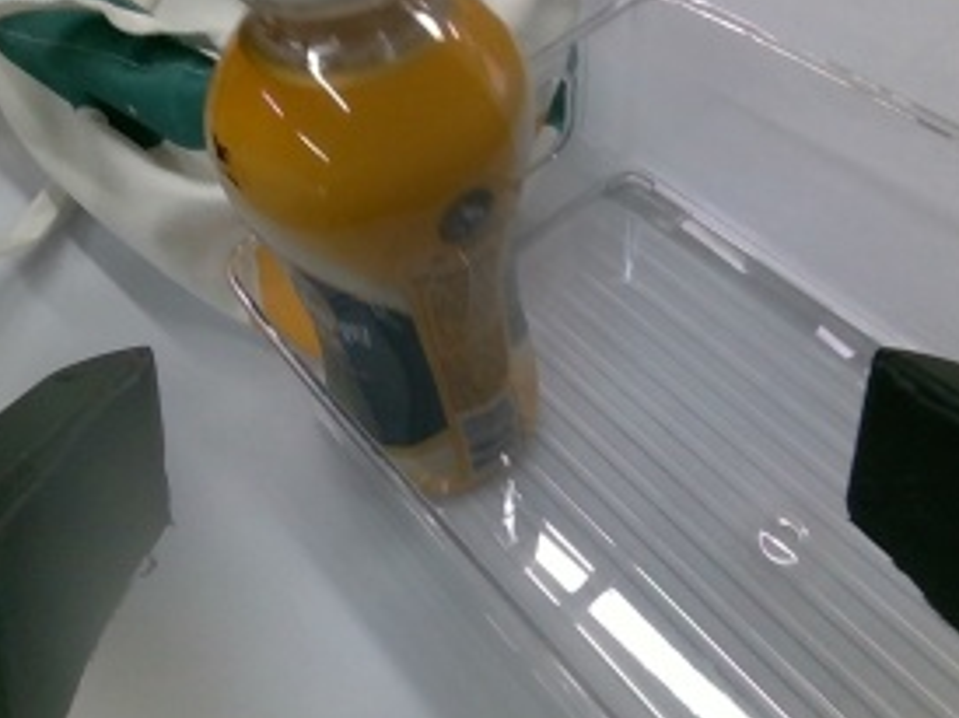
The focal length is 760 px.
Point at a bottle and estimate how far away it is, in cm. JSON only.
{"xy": [369, 106], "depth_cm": 11.6}
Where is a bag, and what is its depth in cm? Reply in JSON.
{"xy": [89, 57], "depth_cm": 22.4}
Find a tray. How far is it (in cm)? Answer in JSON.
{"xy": [775, 225], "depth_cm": 26.5}
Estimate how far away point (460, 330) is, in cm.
15.8
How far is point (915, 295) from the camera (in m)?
0.243
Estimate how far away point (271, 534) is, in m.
0.225
